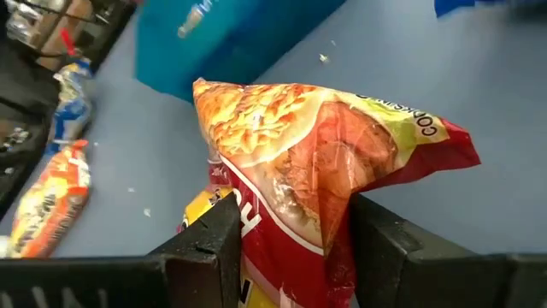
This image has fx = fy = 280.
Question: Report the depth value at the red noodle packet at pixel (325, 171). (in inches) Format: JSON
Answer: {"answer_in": 3.1}

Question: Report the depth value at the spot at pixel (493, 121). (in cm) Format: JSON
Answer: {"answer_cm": 12.5}

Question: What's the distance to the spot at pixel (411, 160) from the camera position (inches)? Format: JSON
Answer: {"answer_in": 3.4}

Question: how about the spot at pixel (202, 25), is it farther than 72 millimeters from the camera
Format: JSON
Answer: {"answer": true}

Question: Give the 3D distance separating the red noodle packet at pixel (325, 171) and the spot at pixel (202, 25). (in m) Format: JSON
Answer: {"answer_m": 0.147}

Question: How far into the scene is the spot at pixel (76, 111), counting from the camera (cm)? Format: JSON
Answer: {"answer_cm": 40.7}

